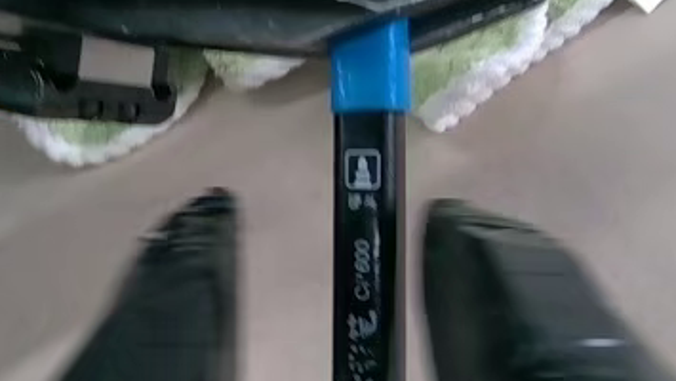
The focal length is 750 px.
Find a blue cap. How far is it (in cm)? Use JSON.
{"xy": [372, 65], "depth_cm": 9.8}
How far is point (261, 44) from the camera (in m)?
0.10
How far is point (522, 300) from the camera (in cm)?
6.9
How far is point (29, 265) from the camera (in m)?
0.28
